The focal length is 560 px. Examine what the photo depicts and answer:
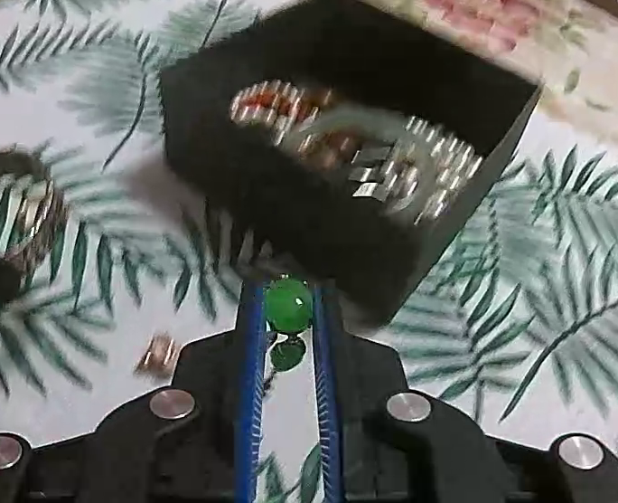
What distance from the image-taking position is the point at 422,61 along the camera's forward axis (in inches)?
10.81

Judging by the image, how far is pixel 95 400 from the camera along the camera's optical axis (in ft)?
0.602

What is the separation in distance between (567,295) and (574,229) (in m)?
0.044

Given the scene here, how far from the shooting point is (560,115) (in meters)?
0.835

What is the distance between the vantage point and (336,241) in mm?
204

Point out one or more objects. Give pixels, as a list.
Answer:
- green bead pendant [290,301]
- small copper-coloured ring [159,355]

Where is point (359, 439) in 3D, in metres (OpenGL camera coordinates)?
(0.008, -0.029, -0.082)

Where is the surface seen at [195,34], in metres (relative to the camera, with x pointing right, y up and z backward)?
(-0.074, 0.139, -0.337)

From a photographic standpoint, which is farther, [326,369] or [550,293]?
[550,293]

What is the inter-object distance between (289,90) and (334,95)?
2.6 cm

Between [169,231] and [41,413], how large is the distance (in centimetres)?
9.7

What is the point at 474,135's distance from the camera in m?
0.276

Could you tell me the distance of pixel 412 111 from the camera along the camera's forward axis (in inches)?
11.52

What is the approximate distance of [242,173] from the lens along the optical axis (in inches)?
8.51

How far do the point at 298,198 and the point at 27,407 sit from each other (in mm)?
126

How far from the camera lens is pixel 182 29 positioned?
339 mm

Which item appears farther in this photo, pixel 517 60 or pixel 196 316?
pixel 517 60

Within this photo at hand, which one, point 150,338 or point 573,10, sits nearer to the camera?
point 150,338
